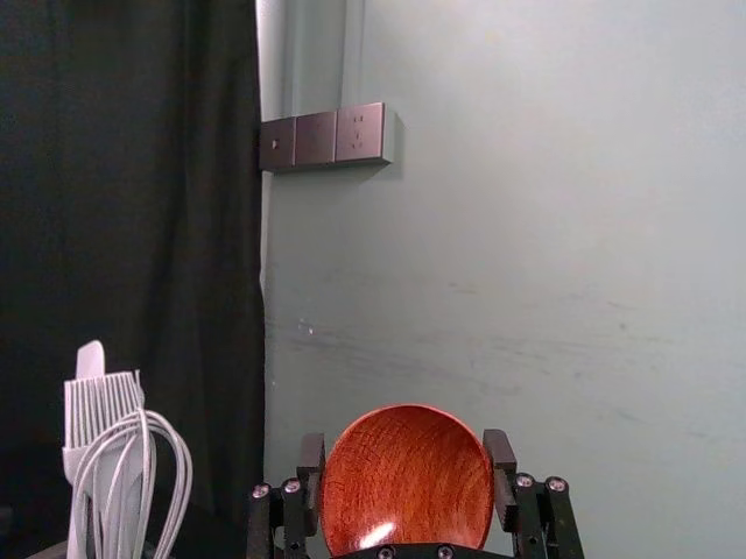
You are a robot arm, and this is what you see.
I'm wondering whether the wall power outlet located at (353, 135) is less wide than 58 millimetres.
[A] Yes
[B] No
B
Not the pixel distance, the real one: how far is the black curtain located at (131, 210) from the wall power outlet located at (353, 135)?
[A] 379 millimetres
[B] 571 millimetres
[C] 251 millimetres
A
